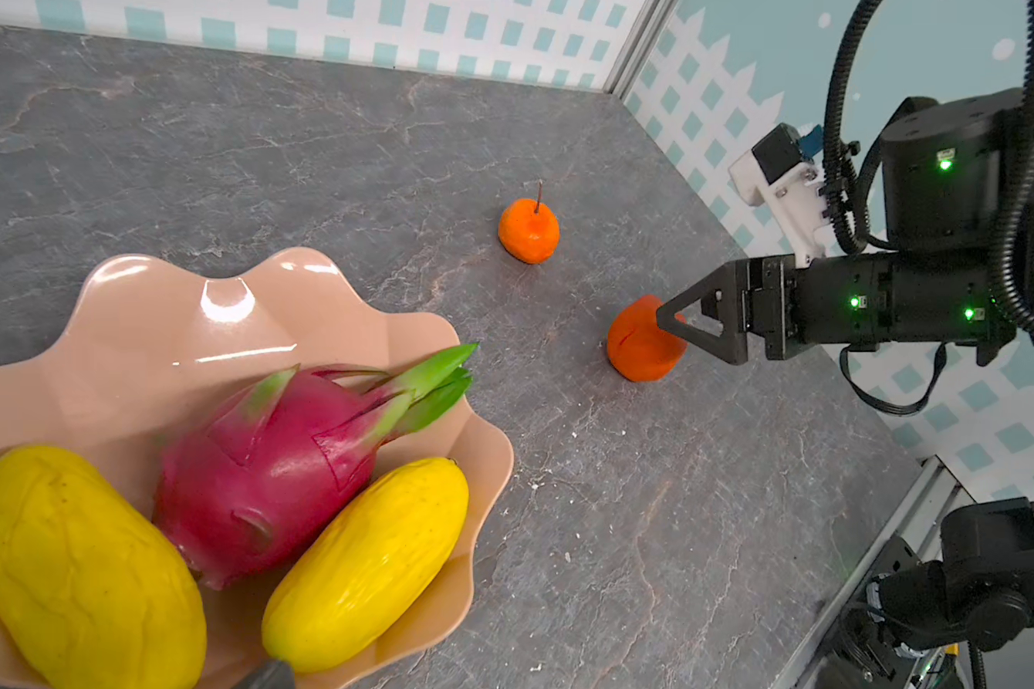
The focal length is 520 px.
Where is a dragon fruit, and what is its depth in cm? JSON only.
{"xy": [272, 466], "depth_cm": 23.4}
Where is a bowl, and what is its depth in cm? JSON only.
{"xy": [168, 338], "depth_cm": 29.5}
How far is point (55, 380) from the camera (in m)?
0.25
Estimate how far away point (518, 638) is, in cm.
33.3
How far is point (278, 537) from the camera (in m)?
0.24
